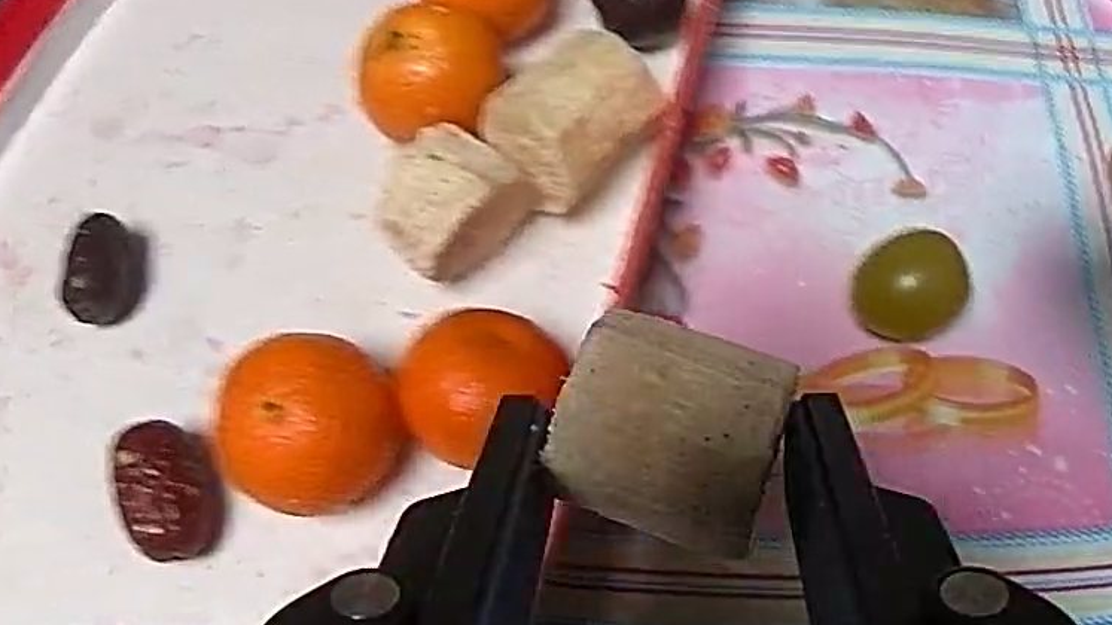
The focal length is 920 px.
**Question:** Which way, up or down in the image, would the redder date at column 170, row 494 have to slide to end up at the green fruit at column 914, row 279?
Options: up | down
**Answer:** up

**Question:** Taking the pale cane chunk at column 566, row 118 as reference, does the green fruit at column 914, row 279 lie to the right or left of it in the picture?
Options: left | right
**Answer:** right

**Question:** Would the gripper, opening to 4.7 centimetres, be wide enough for the green fruit at column 914, row 279?
Options: No | Yes
**Answer:** Yes

**Question:** In the photo, compared with the pale cane chunk, is the redder date down or up?
Options: up | down
**Answer:** down

**Question:** I need the redder date at the pale cane chunk. Do I move it left or right in the picture?
Options: right | left
**Answer:** right

